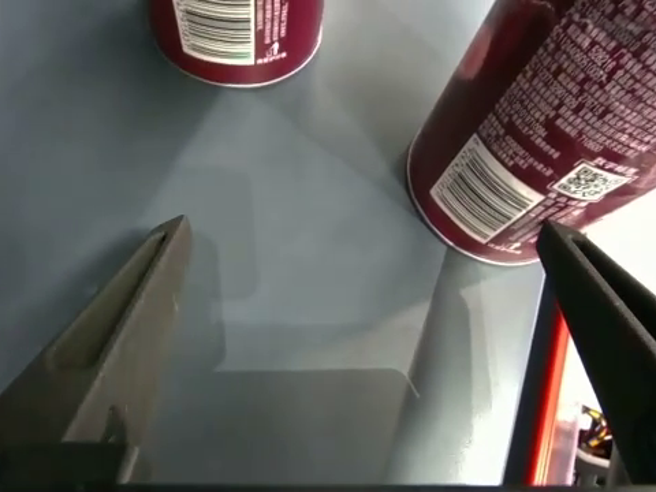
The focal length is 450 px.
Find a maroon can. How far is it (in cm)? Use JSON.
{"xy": [239, 43], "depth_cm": 14.6}
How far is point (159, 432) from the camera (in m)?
0.122
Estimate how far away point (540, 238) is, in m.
0.122
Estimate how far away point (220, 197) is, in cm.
14.9
